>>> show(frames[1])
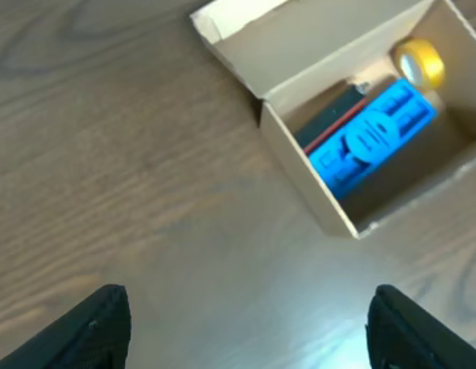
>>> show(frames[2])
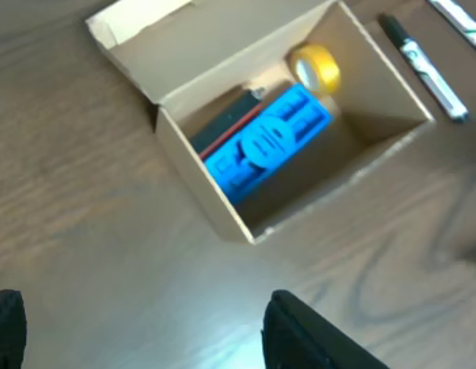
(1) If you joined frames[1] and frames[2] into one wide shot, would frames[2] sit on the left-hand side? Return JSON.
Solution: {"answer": "no"}
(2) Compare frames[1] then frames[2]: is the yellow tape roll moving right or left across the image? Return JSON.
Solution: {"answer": "left"}
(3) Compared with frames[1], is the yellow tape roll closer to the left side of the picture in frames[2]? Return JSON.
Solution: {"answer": "yes"}
